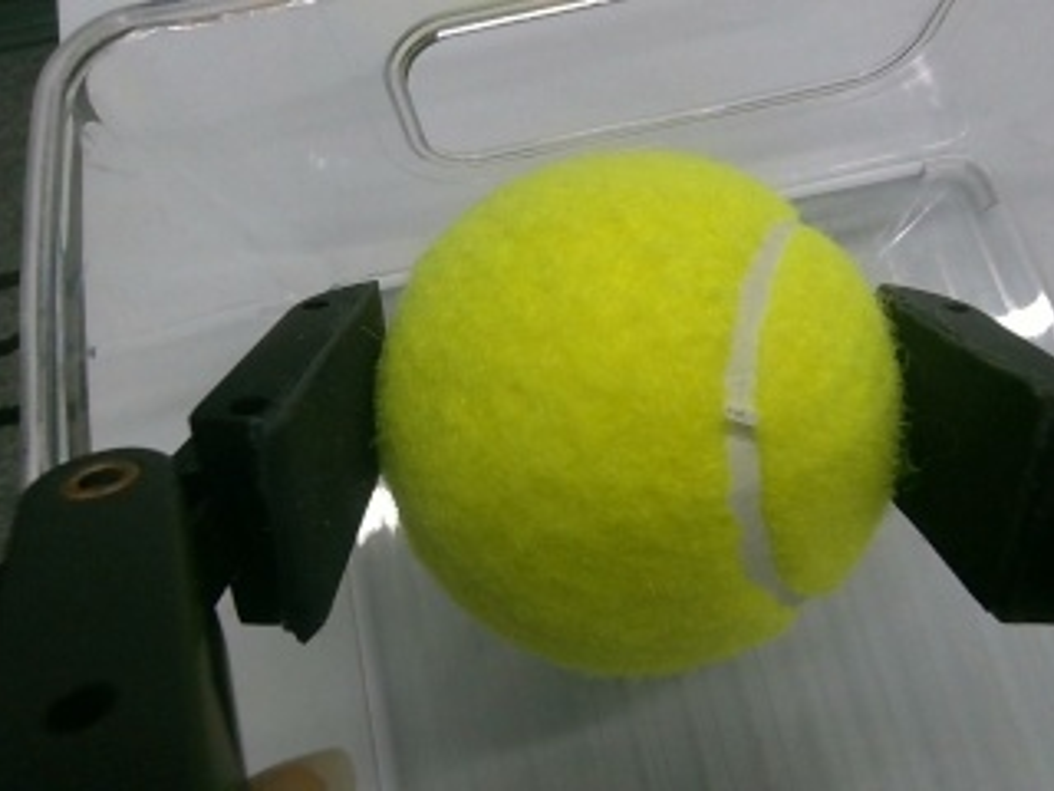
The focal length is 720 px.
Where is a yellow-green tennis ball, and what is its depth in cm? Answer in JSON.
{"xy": [640, 390], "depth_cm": 7.7}
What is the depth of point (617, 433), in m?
0.077
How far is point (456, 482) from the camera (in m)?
0.084
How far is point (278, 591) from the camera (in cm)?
7.9
